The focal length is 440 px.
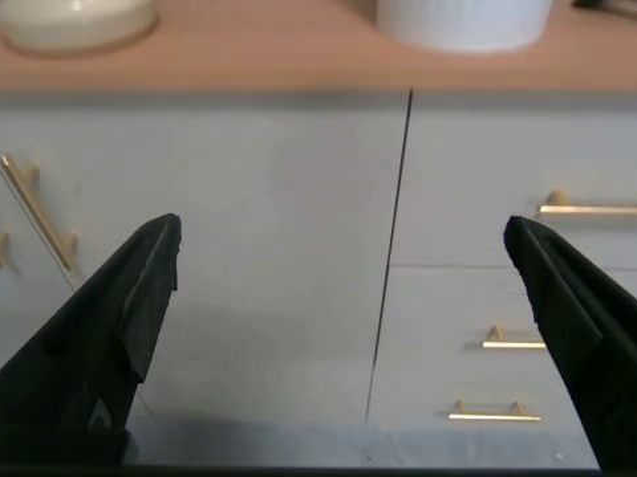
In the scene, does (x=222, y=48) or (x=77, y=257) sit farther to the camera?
(x=77, y=257)

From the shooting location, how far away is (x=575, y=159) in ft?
1.204

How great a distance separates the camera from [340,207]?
41.2 cm

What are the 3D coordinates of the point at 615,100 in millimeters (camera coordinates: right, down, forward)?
(220, -103, 324)

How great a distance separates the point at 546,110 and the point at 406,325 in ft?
1.023

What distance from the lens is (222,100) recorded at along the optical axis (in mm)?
331

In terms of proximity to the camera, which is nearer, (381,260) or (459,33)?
(459,33)

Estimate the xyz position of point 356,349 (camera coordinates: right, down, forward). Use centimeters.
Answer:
(5.2, 15.4, 60.7)

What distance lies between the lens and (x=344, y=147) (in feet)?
1.186

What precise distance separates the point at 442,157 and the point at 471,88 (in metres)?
0.070

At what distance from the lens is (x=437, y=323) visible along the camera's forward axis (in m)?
0.552

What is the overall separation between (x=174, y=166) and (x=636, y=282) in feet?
1.658

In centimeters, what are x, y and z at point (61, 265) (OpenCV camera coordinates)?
(-29.1, 3.1, 48.8)

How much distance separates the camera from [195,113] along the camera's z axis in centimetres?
33.9

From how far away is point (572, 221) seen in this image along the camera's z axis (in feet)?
1.387

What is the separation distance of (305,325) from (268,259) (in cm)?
13.6

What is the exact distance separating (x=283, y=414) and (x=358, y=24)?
68.3 centimetres

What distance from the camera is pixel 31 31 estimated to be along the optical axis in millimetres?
305

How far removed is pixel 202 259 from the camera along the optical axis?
18.64 inches

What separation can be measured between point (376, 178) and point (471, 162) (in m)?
0.081

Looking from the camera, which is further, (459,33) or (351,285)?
(351,285)
